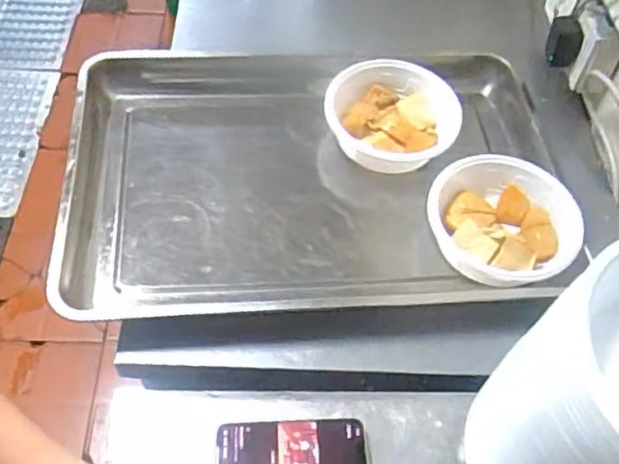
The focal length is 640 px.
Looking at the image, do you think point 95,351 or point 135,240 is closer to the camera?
point 135,240

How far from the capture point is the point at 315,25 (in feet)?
4.056

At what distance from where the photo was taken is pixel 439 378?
66.8cm

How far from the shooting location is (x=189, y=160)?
0.808 m

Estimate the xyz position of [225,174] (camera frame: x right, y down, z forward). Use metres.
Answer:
(-0.105, -0.073, 0.796)

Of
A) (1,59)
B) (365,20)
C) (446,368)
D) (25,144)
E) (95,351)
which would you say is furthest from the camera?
(1,59)

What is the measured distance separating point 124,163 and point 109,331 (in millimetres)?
808

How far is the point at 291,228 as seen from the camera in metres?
0.760

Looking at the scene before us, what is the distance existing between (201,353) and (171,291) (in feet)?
0.257

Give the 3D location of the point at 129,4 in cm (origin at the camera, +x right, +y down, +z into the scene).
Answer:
(-68.4, -86.6, 241.4)

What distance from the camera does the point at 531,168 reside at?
30.65 inches

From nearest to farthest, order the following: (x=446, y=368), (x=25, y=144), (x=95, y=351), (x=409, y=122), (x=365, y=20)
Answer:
(x=446, y=368) → (x=409, y=122) → (x=365, y=20) → (x=95, y=351) → (x=25, y=144)

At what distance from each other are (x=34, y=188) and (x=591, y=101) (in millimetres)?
1479

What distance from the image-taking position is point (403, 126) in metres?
0.843

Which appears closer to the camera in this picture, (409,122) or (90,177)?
(90,177)

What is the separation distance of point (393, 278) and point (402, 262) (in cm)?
2.5

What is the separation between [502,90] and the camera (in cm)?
91.3

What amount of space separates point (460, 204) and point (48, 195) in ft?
4.386

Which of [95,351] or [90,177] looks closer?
[90,177]

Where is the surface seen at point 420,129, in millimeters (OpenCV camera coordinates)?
(148, -137, 856)

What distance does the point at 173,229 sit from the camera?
0.746 m

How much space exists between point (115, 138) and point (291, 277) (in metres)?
0.292

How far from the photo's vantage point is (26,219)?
1.688m
